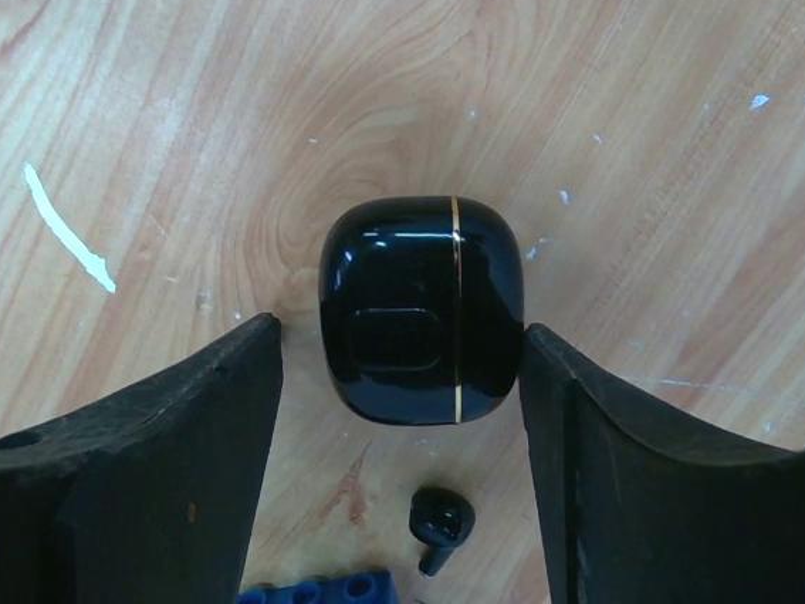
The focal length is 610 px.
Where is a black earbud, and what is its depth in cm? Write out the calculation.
Location: (440, 519)
Opposite edges: (411, 506), (456, 547)
Size in the image = √((456 − 411)² + (547 − 506)²) = 61 px
Physical size ≈ 1.7 cm
Distance = focal length × physical size / size in the image = 610 × 1.7 / 61 = 17.0 cm
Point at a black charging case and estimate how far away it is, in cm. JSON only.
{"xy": [422, 309], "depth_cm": 12.6}
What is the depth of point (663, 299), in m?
0.152
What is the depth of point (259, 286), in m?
0.148
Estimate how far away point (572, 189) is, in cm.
14.2
